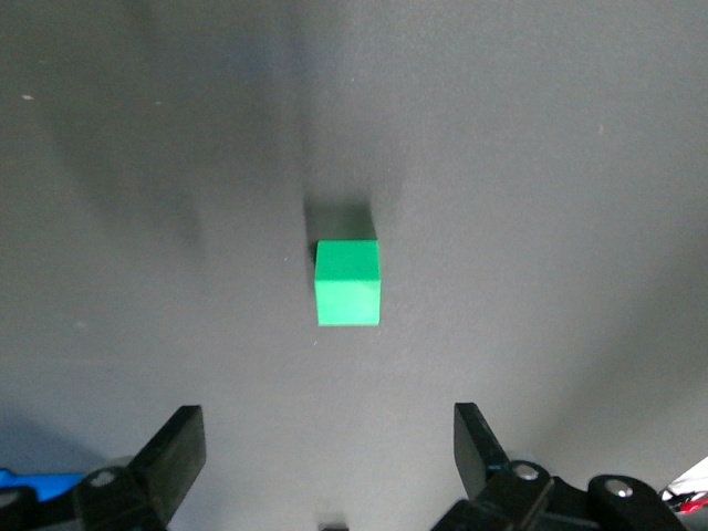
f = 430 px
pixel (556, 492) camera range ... 101mm
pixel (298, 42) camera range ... 174mm
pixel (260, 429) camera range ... 389mm
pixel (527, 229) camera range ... 241mm
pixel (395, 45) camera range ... 176mm
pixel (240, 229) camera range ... 238mm
